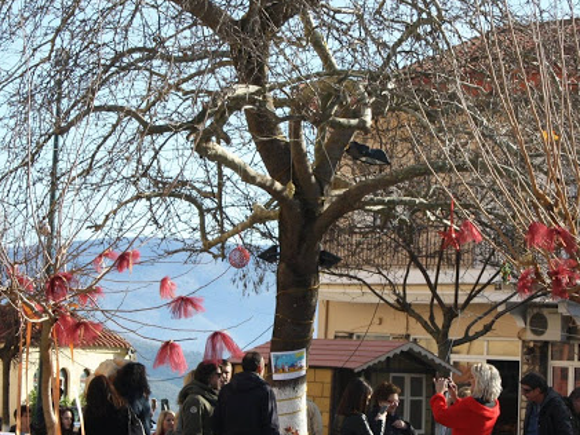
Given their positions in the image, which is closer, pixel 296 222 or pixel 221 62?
pixel 221 62

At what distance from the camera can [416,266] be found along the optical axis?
28771 millimetres

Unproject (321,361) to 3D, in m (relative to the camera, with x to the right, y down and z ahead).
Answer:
(0.50, 2.26, 20.09)

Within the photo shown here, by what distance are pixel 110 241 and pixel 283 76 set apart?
112 inches

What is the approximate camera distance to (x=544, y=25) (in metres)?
11.5

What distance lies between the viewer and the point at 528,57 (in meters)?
11.9

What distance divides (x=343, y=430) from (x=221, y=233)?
389 cm

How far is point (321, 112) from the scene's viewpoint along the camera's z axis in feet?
42.0

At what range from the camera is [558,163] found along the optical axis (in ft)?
21.3

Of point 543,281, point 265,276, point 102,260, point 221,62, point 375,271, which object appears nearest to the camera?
point 543,281

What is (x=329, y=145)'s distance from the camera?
14.1m

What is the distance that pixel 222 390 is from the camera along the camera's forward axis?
36.6ft

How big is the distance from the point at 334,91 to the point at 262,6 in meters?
1.21

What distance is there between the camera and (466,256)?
97.9ft

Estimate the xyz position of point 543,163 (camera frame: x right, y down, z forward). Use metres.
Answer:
(2.33, -0.50, 11.73)

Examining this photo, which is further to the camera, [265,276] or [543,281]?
[265,276]

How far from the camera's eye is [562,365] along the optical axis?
102ft

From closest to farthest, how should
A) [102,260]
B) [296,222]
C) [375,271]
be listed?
[102,260] < [296,222] < [375,271]

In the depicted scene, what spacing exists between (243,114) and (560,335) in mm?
18894

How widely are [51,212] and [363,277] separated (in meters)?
22.6

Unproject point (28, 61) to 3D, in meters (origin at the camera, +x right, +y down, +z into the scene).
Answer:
(-2.19, -1.31, 10.86)

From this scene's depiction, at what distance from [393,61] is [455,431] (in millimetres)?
3487
